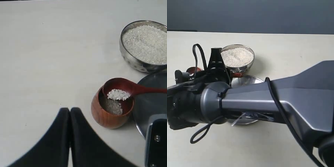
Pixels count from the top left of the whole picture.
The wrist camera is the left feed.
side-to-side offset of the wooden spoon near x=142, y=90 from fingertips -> Just about 13.0 cm right.
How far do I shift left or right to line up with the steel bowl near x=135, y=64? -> Approximately 14.9 cm right.
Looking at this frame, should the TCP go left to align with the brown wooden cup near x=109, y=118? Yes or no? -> no
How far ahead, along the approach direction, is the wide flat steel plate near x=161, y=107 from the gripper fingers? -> Estimated 24.6 cm.
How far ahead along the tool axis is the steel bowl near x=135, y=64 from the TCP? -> 28.9 cm.
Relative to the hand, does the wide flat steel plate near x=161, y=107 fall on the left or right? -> For the wide flat steel plate near x=161, y=107, it's right.
